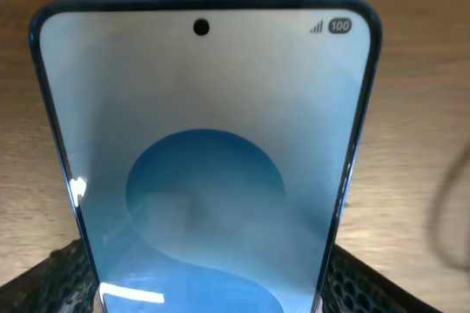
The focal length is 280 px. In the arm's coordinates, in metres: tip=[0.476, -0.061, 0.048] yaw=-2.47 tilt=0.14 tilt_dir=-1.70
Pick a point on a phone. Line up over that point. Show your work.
Phone: pixel (206, 92)
Where the gripper would land: (210, 256)
Gap right in the picture ≈ -0.002 m
Gap up in the picture ≈ 0.057 m
Picture right, in the arm's axes = (cos(yaw), sin(yaw)) = (cos(-2.47), sin(-2.47)) = (-0.783, -0.622)
Picture up, in the arm's axes = (-sin(yaw), cos(yaw)) = (0.622, -0.783)
Move = gap right * picture right + gap up * picture up = -0.002 * (-0.783, -0.622) + 0.057 * (0.622, -0.783) = (0.037, -0.043) m
Goal = tip + move = (0.476, -0.061) + (0.037, -0.043) = (0.513, -0.104) m
Length of the move = sqrt(0.037^2 + (-0.043)^2) = 0.057 m
Already lined up (within 0.02 m)? 0.057 >= 0.02, so no
